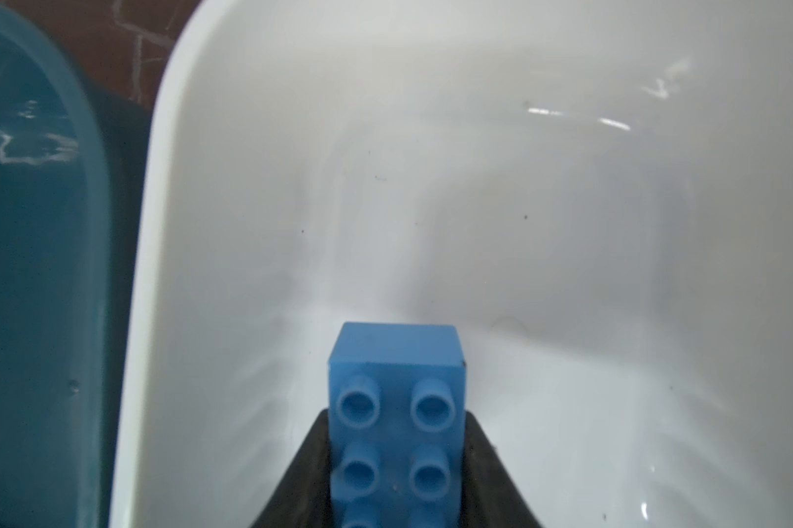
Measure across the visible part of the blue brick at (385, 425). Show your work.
True span: about 3.1 cm
Edge pixels: (328, 425), (465, 425)
Span in pixels = 465 - 328 = 137 px
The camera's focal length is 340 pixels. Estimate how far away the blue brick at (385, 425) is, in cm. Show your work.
Depth = focal length * true span / span in pixels = 340 * 3.1 / 137 = 7.7 cm
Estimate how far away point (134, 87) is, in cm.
14.2
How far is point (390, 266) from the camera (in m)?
0.128
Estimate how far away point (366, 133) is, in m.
0.125
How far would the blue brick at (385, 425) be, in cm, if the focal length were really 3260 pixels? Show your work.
Depth = focal length * true span / span in pixels = 3260 * 3.1 / 137 = 73.8 cm
